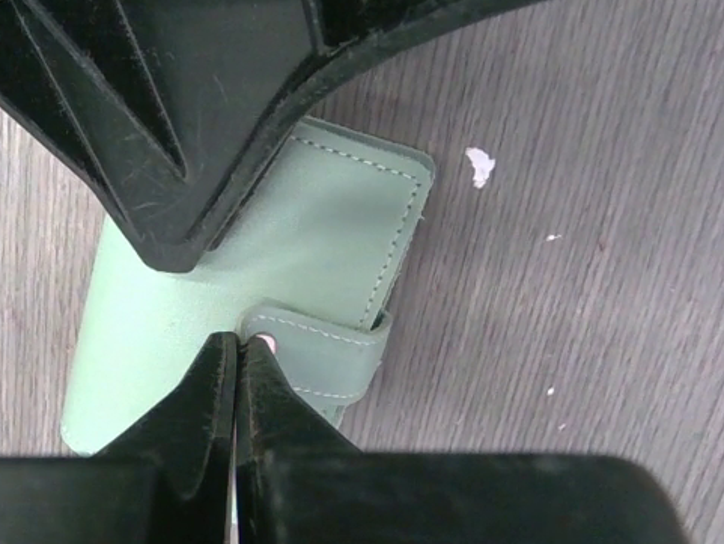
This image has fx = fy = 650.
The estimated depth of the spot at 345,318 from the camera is 160 mm.
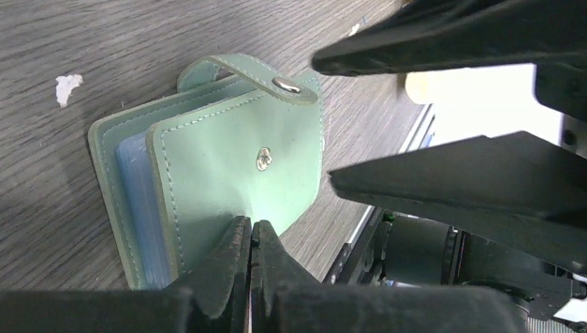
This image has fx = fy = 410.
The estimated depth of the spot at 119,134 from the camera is 122 mm.
